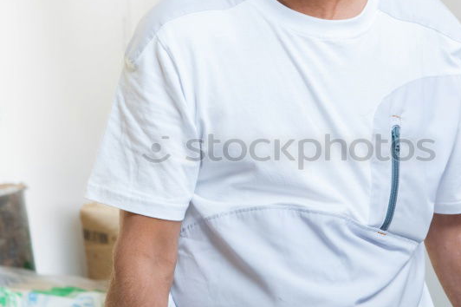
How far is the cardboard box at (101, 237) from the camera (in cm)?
352.9
